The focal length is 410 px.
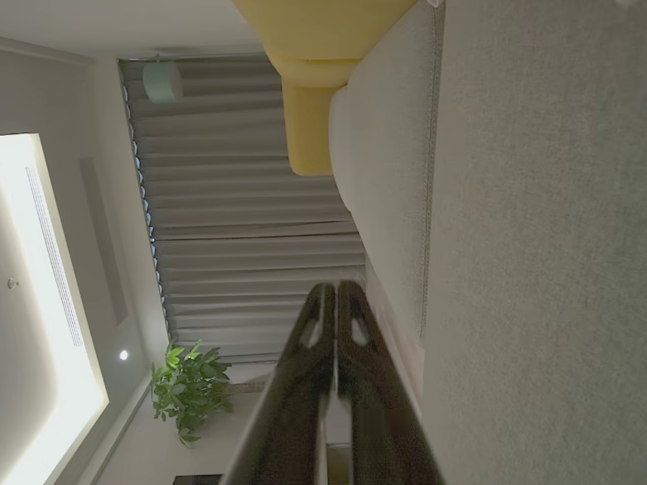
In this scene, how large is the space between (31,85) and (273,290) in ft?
8.182

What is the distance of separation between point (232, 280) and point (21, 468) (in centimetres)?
214.0

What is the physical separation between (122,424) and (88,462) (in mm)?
439

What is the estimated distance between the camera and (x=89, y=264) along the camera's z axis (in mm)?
3402

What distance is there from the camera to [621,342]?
0.473 feet

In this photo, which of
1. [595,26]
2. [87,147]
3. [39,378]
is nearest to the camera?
[595,26]

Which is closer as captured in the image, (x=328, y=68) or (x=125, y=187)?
(x=328, y=68)

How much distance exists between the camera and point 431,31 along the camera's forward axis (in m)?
0.535

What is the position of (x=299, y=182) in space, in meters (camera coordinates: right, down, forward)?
(-0.221, -0.550, 3.805)

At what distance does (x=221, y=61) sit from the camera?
3.522 meters

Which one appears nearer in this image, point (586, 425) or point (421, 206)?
point (586, 425)

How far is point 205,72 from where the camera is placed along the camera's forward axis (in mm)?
3542

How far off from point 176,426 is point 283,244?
1.833 m

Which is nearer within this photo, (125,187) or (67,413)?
(67,413)

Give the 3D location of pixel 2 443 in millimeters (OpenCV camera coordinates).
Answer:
(-1972, 1231, 2415)

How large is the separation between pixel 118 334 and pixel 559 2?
4206 millimetres

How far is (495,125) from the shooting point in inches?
9.41

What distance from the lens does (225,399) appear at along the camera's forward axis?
362.5 centimetres

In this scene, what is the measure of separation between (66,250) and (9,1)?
1852mm

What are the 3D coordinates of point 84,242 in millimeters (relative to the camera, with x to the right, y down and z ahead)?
(-1941, 6, 3344)

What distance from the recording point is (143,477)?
9.704ft

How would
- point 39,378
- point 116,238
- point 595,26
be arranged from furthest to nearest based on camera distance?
1. point 116,238
2. point 39,378
3. point 595,26

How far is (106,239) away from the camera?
12.081 feet
